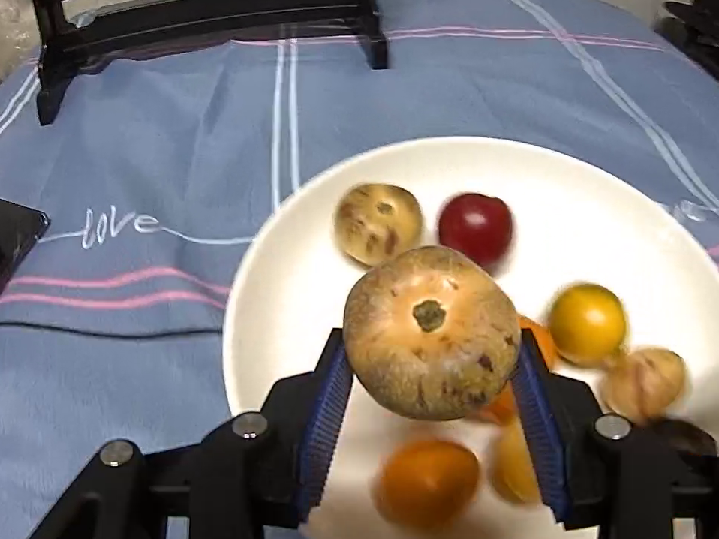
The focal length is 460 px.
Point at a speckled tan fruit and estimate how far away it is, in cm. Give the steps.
Position in the image: (431, 329)
Edge pixels: (391, 260), (472, 411)
Size in pixels = sqrt((472 - 391)^2 + (411 - 260)^2) = 171 px
Physical size: about 4.1 cm
Distance = focal length * physical size / size in pixels = 460 * 4.1 / 171 = 11.0 cm
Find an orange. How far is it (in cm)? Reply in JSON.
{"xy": [427, 485], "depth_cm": 13.5}
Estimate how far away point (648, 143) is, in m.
0.359
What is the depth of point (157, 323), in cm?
19.5
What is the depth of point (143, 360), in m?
0.183
